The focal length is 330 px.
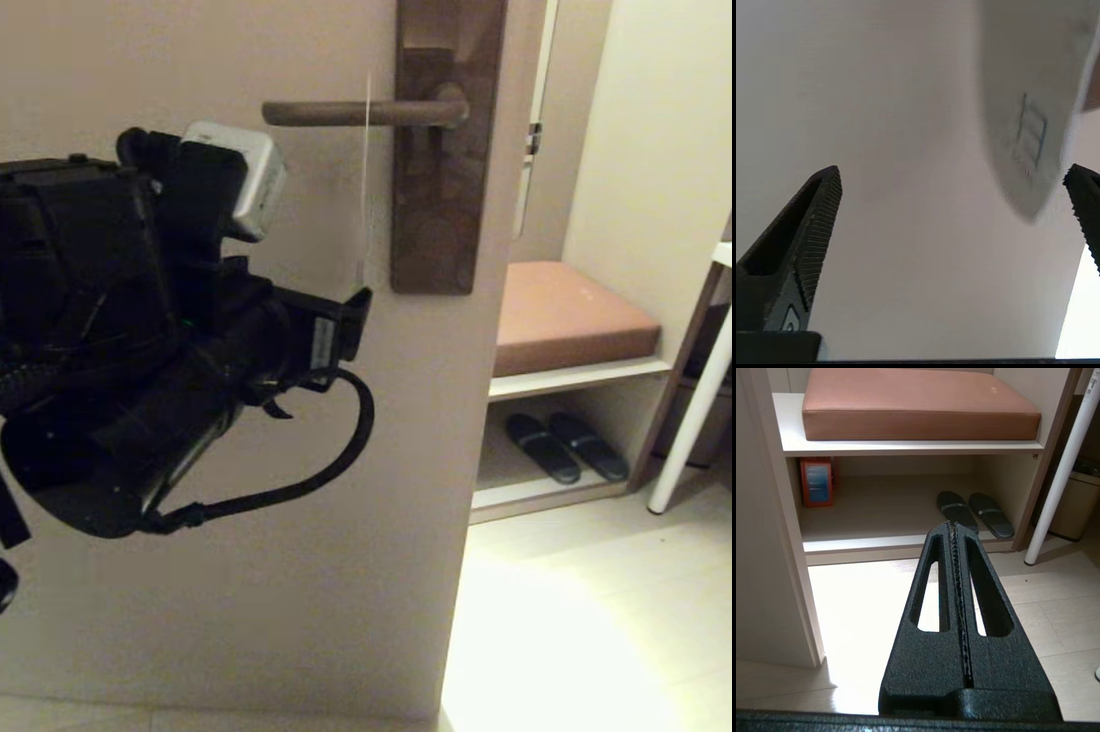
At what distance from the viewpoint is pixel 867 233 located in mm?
267

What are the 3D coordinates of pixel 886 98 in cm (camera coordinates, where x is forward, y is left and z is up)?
(20.5, 2.0, 5.1)

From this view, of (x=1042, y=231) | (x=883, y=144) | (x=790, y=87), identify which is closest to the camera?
(x=790, y=87)

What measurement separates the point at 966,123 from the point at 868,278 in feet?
0.546

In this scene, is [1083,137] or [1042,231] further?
[1042,231]

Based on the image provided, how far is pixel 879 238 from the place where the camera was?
0.897 ft

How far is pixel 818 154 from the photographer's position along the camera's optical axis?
8.37 inches

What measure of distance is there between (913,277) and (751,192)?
0.559 ft

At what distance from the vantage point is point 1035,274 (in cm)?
38.7

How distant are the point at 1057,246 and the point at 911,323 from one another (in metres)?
0.186

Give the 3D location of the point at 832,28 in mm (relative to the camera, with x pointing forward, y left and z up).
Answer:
(174, 44, 80)

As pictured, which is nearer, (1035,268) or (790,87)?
(790,87)

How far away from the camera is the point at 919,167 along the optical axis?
9.58 inches

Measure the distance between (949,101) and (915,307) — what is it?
230 mm

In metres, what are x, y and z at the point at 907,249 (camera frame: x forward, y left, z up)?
(0.291, 0.009, -0.060)

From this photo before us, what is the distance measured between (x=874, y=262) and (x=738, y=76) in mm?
181

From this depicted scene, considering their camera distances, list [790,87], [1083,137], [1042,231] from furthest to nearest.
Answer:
[1042,231] → [1083,137] → [790,87]

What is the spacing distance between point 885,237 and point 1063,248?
218 mm

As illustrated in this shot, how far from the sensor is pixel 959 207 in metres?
0.281

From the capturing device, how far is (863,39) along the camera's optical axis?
0.181m

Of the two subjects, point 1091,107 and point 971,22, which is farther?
point 1091,107

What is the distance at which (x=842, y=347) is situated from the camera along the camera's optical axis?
0.356 meters

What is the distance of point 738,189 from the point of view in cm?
21.1
